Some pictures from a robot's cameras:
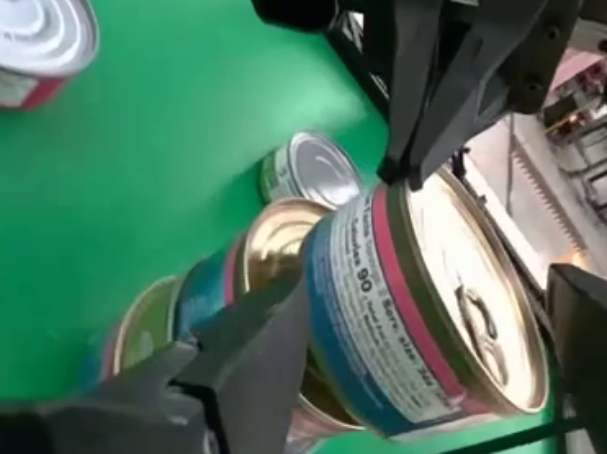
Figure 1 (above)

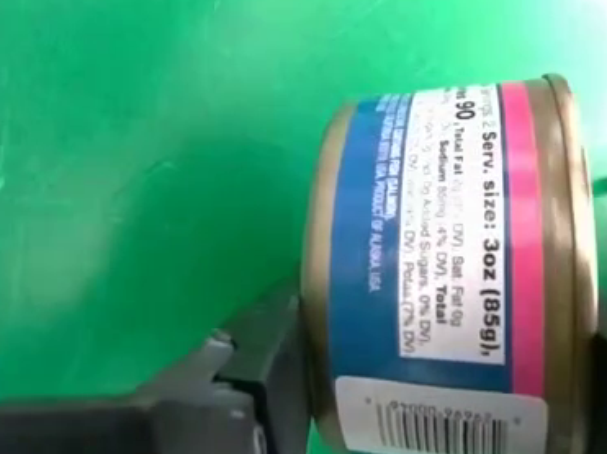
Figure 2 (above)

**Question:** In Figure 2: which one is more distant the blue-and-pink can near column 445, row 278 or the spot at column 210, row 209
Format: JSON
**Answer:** {"answer": "spot at column 210, row 209"}

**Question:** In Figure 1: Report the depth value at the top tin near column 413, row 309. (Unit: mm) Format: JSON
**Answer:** {"answer_mm": 137}

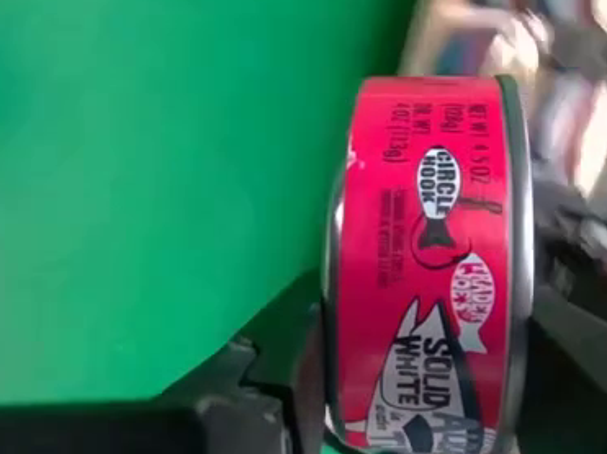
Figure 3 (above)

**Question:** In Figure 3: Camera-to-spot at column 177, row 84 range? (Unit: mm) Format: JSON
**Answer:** {"answer_mm": 245}

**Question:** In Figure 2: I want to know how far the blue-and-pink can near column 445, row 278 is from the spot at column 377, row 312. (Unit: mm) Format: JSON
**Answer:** {"answer_mm": 12}

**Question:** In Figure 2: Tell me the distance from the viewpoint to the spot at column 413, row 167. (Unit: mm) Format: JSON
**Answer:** {"answer_mm": 88}

